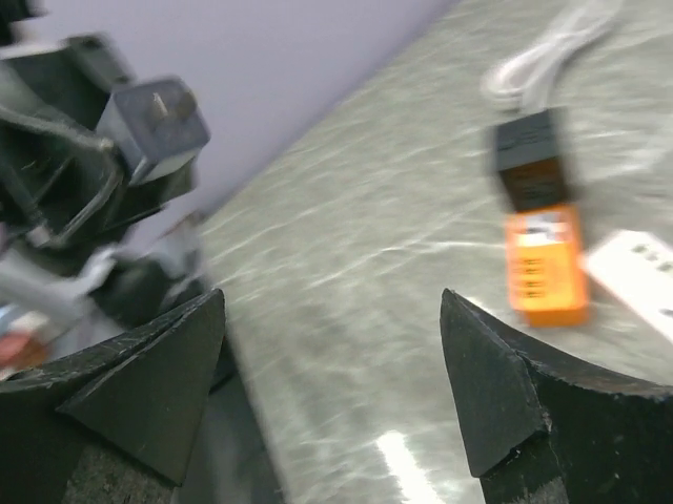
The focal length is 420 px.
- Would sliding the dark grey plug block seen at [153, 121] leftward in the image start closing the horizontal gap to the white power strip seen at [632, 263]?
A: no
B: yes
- A
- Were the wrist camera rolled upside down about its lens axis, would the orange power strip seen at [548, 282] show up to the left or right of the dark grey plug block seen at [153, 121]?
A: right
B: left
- B
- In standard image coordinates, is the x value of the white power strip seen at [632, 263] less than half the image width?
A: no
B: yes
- A
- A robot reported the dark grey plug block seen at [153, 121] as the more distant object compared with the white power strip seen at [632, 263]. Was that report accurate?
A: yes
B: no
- B
